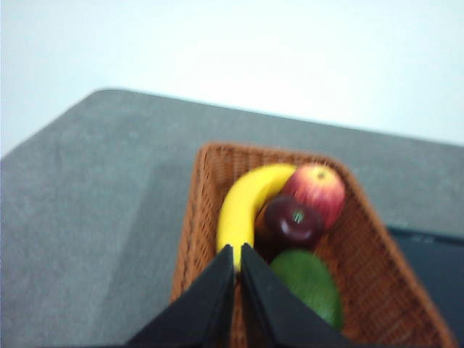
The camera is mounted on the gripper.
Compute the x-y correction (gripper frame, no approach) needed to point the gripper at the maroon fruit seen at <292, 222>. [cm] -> Right by 4.9cm, down by 7.5cm.
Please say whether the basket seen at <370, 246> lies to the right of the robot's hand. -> Yes.
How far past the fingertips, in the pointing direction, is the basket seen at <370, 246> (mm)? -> 170mm.
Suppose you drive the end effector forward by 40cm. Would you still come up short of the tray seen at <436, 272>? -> No.
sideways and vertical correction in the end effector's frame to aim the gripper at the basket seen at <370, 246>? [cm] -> Right by 12.7cm, down by 10.6cm.
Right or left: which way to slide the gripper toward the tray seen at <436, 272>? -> Right.
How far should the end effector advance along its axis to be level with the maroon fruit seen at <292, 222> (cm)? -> 16.1cm.
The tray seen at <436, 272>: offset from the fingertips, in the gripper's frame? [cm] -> Right by 22.3cm, down by 16.3cm, forward by 20.6cm.
